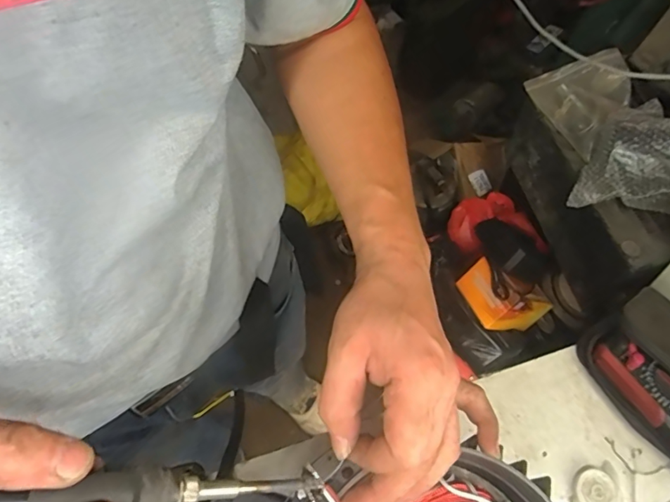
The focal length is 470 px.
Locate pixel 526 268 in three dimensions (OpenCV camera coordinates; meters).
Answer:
(0.365, 0.032, 0.866)

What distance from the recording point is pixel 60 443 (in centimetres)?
21.6

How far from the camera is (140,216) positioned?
0.964ft

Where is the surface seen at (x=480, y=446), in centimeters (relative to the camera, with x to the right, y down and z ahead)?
(9.0, 11.9, 28.7)

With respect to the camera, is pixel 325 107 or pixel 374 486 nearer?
pixel 374 486

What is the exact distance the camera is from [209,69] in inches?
10.96

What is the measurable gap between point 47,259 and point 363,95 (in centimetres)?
22.5

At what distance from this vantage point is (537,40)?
5.847 ft

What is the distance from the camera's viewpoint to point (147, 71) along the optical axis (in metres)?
0.249

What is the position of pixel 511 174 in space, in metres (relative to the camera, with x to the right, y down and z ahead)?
(0.337, -0.146, 0.858)

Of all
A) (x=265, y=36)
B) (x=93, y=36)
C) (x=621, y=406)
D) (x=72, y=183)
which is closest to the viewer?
(x=93, y=36)

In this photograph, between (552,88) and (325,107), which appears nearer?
(325,107)

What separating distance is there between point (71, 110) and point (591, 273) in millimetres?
705

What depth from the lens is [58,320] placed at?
0.281 m

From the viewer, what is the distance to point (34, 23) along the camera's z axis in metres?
0.203

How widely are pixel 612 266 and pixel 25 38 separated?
0.716 meters

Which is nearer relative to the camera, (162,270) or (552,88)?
(162,270)

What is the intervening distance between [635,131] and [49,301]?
61.9cm

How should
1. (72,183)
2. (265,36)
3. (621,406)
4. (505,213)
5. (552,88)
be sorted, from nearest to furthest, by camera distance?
(72,183) → (265,36) → (621,406) → (552,88) → (505,213)

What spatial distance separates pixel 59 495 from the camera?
0.212 m

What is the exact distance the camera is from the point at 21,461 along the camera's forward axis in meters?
0.204

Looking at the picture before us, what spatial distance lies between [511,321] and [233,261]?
607 mm

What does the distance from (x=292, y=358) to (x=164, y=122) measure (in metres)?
0.447
